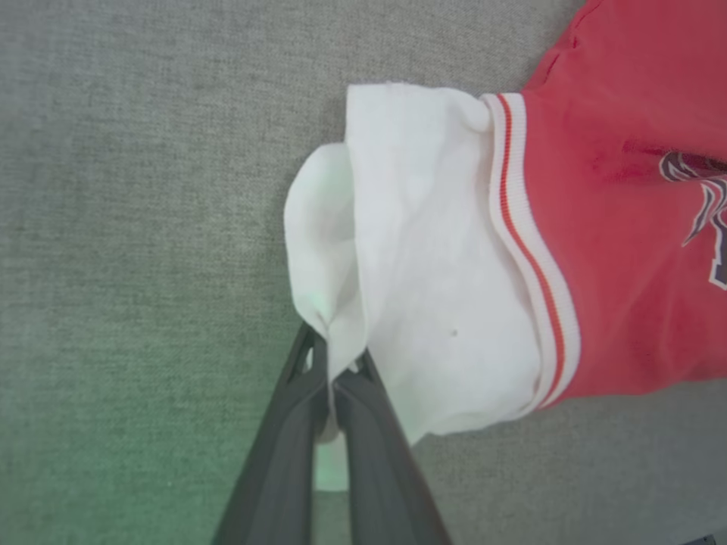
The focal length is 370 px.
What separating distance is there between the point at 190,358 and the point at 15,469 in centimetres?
4.8

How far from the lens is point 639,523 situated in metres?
0.154

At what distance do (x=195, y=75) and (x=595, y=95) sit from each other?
0.489 ft

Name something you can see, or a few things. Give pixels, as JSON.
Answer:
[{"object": "white sleeve", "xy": [429, 302]}]

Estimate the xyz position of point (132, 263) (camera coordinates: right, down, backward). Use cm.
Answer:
(-6.3, -0.3, -9.6)

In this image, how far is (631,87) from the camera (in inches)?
6.19

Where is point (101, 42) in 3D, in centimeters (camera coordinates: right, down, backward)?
(-7.4, -6.5, -9.5)

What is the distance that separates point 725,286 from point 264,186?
19.6cm

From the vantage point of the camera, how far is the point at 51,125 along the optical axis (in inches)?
3.51

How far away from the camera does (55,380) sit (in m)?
0.087

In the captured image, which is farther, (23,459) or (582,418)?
(582,418)

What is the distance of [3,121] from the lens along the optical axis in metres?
0.085

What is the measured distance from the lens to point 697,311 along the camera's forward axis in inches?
6.14

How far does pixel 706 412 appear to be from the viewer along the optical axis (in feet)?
0.557

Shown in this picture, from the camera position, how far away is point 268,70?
0.113m

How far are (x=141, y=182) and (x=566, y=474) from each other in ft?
0.582

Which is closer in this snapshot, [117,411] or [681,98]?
[117,411]

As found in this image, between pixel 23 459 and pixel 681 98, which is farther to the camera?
pixel 681 98
